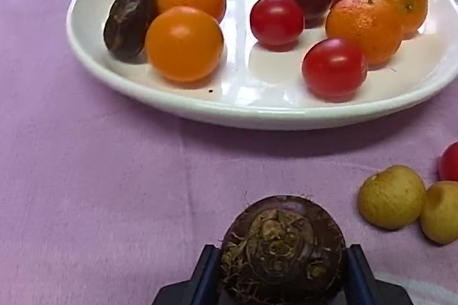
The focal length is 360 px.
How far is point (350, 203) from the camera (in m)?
0.155
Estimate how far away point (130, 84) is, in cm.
13.6
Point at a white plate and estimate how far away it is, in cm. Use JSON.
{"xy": [255, 89], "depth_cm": 18.1}
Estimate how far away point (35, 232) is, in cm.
13.3
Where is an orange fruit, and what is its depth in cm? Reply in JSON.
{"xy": [184, 45], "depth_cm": 15.7}
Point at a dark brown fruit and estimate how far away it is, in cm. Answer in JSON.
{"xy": [284, 247], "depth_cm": 10.8}
